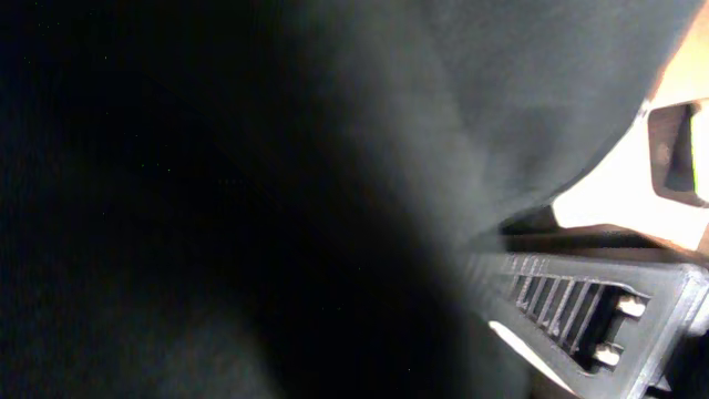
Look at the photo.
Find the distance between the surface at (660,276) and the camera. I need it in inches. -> 4.9 inches
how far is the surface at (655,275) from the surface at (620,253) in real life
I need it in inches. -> 0.5 inches
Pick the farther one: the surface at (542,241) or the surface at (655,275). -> the surface at (542,241)
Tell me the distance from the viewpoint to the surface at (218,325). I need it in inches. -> 2.6 inches
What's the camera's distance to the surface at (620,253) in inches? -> 5.2 inches
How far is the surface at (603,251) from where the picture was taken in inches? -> 5.4 inches
